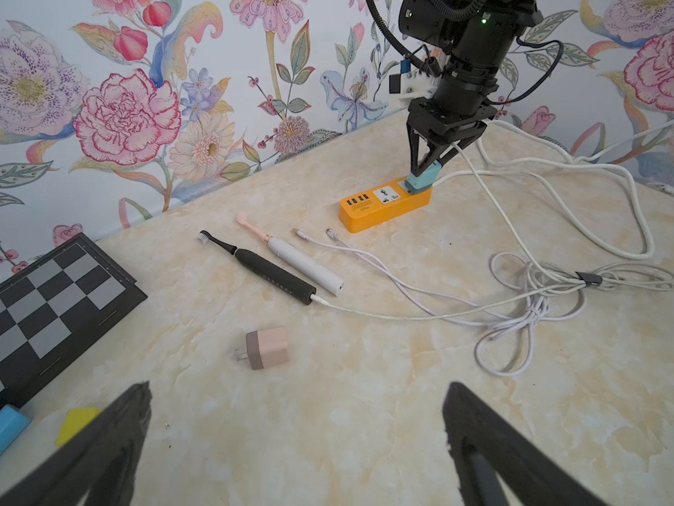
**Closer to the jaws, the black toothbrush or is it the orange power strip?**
Closer one's the black toothbrush.

